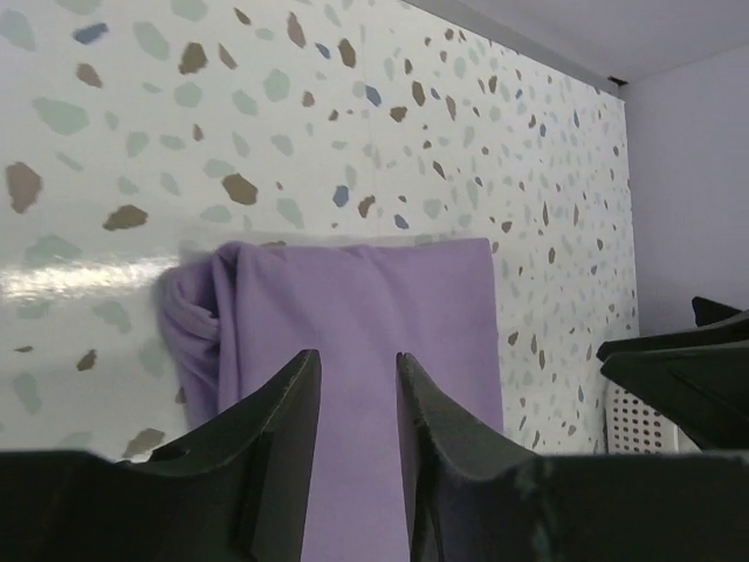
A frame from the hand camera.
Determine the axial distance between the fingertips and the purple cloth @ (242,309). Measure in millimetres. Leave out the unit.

57

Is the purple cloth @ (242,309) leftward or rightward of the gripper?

left

